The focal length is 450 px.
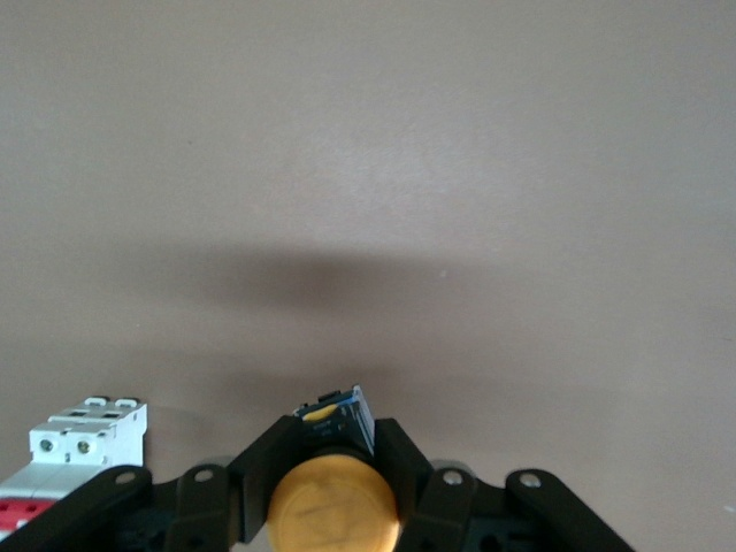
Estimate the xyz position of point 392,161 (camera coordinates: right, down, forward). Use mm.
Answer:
(12, -63, 240)

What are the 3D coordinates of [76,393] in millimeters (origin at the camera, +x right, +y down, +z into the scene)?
(-168, 66, 251)

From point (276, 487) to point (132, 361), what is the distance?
0.530ft

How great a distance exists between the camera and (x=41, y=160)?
0.774ft

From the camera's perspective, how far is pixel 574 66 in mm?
236

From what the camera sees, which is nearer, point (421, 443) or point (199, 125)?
point (199, 125)

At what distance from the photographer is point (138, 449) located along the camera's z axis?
24.4cm

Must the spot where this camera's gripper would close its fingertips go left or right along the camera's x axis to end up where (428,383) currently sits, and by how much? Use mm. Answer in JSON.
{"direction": "right", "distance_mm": 44}

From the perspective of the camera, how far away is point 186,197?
0.787 feet

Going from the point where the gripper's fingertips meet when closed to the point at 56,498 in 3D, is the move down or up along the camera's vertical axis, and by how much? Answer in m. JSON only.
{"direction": "down", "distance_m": 0.034}

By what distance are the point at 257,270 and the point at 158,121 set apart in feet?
0.310

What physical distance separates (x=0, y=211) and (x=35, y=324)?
6.4 centimetres

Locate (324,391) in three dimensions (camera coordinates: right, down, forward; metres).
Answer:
(-0.026, 0.065, 0.254)

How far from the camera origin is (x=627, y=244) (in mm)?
248

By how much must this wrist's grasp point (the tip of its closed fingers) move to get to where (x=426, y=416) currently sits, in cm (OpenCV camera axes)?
(4.3, 2.1, 9.4)

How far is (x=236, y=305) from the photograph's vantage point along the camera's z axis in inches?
9.74

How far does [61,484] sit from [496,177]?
10.11 inches

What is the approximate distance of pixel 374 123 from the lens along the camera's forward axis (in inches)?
9.35

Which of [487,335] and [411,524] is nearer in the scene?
[411,524]

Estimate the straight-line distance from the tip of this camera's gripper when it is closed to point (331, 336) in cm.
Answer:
9.2

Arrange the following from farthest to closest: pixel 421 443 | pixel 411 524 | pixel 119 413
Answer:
pixel 421 443 → pixel 119 413 → pixel 411 524

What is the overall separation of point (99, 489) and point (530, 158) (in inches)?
9.23

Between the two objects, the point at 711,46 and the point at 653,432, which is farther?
the point at 653,432

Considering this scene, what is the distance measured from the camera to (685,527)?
10.64 inches

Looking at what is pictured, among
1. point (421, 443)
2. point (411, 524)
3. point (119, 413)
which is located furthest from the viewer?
point (421, 443)

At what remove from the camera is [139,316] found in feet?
0.810

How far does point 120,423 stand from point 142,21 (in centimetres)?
20.8
